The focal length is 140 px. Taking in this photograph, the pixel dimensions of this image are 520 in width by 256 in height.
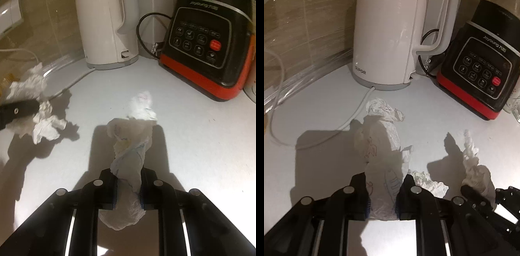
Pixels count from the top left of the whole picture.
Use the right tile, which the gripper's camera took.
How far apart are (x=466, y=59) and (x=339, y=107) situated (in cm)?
28.3

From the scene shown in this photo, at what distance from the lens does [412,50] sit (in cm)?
22.1

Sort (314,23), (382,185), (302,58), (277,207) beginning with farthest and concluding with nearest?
(302,58)
(314,23)
(277,207)
(382,185)

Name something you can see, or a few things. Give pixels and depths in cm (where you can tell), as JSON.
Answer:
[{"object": "long crumpled white tissue", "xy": [393, 134]}, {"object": "white kettle", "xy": [388, 38], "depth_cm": 19.6}, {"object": "grey counter", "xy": [428, 125], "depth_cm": 24.3}, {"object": "white cable", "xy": [282, 75]}]

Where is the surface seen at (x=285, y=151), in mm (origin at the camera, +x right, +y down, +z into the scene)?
(-168, 36, 167)

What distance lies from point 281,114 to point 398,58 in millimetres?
254

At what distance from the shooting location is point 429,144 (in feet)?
0.714

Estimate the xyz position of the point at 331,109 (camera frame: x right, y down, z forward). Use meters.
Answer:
(-0.111, -0.036, 0.232)

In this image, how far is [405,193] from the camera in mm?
77

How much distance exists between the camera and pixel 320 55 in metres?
0.268

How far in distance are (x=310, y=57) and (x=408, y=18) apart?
231mm

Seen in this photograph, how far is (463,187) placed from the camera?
160 mm

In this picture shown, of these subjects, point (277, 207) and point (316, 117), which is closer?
point (277, 207)

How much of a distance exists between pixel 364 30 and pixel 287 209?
0.307 metres

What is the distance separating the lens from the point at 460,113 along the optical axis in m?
0.281

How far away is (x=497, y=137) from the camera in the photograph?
259 mm

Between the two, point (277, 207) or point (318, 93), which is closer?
point (277, 207)

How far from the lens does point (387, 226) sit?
0.445 ft
